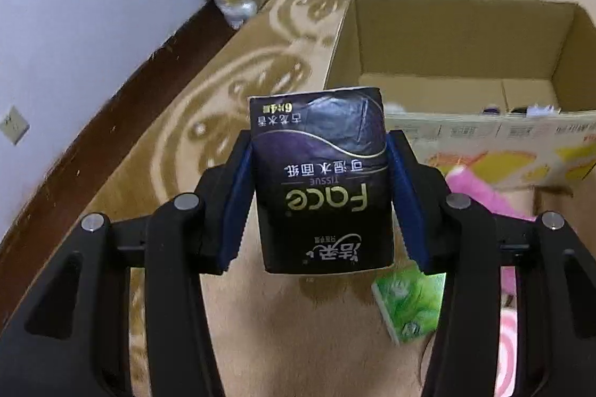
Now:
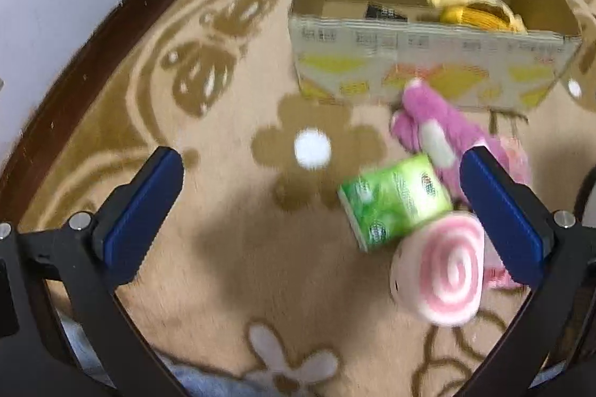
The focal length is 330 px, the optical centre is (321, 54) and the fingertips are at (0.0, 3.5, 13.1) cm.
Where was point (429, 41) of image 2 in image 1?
[474, 130]
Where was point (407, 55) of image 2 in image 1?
[450, 144]
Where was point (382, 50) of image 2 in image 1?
[423, 139]
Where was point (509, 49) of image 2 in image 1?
[559, 132]
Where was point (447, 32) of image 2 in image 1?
[494, 119]
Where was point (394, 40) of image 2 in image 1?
[436, 131]
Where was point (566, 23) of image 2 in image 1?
out of view
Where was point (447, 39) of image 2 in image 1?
[493, 126]
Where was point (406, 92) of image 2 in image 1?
[447, 180]
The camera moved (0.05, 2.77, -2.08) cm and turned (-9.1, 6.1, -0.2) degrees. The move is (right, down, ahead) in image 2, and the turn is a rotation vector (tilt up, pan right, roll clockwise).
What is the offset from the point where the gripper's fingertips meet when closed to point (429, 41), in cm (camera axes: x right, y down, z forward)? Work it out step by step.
Match in image 1: (474, 130)
Lens distortion: too large to triangulate
Depth: about 23.3 cm
Right of the camera: about 7.9 cm
Down from the camera: about -1.0 cm
From the fingertips = (right, down, depth) - fingertips = (7.9, -1.0, 23.3) - (0.0, 3.5, 13.1) = (7.9, -4.5, 10.2) cm
Between the fingers? no
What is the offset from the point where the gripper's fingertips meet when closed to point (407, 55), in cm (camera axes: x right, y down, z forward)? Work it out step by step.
Match in image 1: (450, 144)
Lens distortion: too large to triangulate
Depth: about 24.8 cm
Right of the camera: about 6.6 cm
Down from the camera: about 0.0 cm
From the fingertips = (right, down, depth) - fingertips = (6.6, 0.0, 24.8) - (0.0, 3.5, 13.1) = (6.6, -3.5, 11.7) cm
Between the fingers? no
